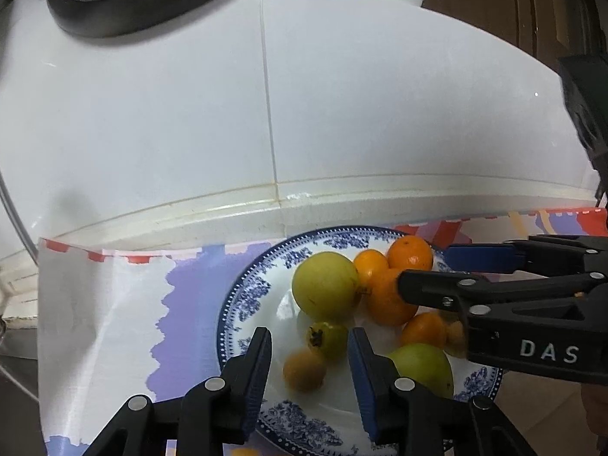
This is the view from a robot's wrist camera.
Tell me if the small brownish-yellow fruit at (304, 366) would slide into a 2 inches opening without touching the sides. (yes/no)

yes

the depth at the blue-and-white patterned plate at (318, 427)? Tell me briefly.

Approximately 5.2 inches.

